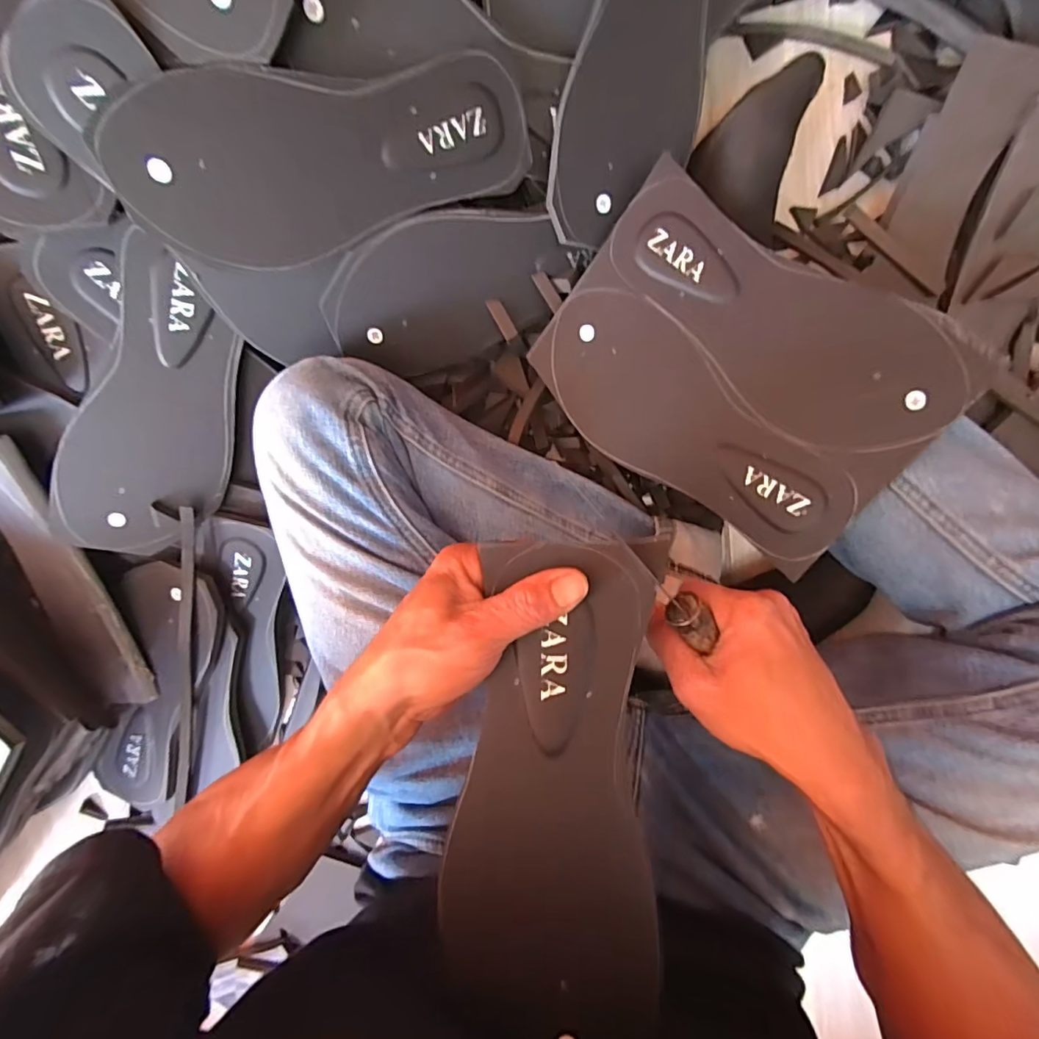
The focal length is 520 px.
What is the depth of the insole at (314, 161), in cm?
32.9
